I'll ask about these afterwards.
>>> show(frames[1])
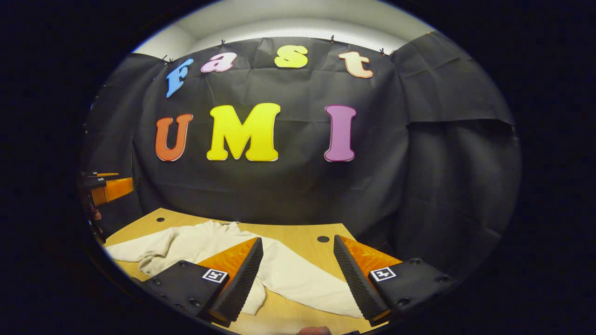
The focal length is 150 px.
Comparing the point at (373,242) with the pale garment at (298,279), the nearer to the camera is the pale garment at (298,279).
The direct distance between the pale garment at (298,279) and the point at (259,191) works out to 0.485 m.
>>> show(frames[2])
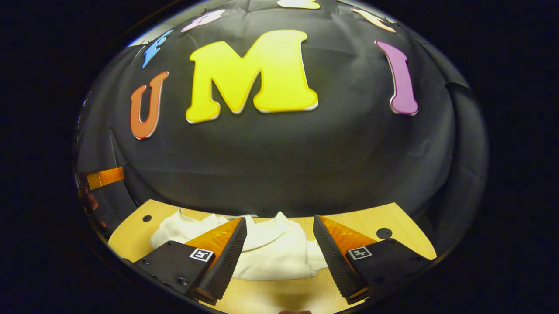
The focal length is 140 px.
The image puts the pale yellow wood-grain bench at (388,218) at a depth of 0.332 m.
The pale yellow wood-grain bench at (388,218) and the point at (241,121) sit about 0.576 m from each other.
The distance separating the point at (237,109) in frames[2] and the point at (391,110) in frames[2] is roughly 0.434 m.
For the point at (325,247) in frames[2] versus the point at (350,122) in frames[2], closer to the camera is the point at (325,247) in frames[2].
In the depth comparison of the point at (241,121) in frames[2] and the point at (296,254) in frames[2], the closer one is the point at (296,254) in frames[2].
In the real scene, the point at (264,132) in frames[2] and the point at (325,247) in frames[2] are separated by 0.307 m, point to point.
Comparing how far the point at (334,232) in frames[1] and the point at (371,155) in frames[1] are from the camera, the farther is the point at (371,155) in frames[1].
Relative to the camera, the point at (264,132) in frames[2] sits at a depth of 0.340 m.
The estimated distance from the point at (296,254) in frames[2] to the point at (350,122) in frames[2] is 0.390 m.
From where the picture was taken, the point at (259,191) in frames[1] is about 0.703 m away.
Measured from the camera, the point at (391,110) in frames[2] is 0.285 m away.
